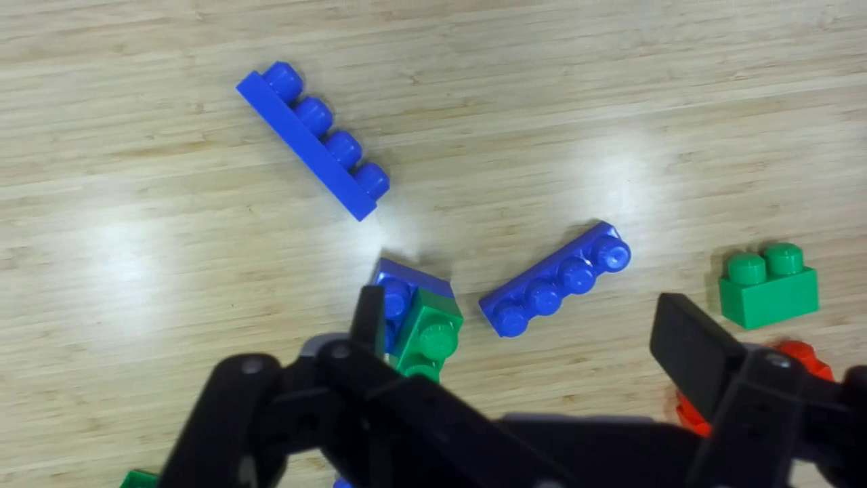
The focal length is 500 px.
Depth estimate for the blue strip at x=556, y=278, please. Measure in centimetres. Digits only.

40.3

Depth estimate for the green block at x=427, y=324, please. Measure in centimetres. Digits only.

34.4

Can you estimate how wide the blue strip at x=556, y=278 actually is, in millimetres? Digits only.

35

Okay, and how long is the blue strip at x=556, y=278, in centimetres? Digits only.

12.2

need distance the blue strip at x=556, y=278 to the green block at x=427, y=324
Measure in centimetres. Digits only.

12.3

